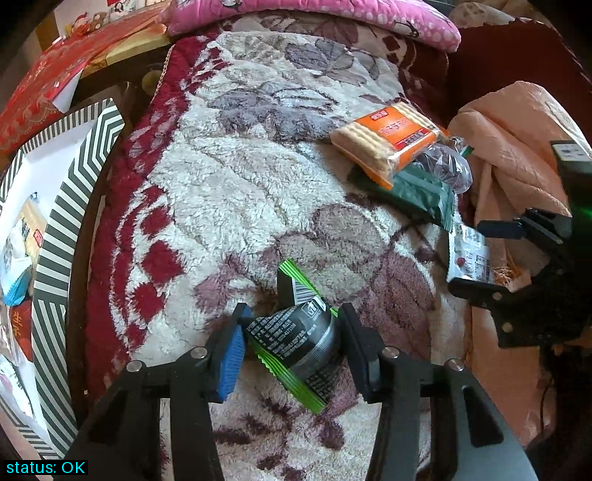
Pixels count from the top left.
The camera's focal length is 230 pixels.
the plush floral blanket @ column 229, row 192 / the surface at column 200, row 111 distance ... 0.104 m
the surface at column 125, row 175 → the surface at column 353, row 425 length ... 0.273 m
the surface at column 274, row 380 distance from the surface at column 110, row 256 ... 0.157 m
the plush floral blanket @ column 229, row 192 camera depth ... 0.156 m
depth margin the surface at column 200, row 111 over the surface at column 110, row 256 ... 0.037 m
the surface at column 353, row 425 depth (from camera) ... 0.114 m
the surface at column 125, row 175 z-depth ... 0.160 m
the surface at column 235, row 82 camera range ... 0.205 m
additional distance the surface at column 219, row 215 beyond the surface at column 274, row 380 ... 0.030 m
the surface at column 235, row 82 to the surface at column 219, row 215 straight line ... 0.179 m
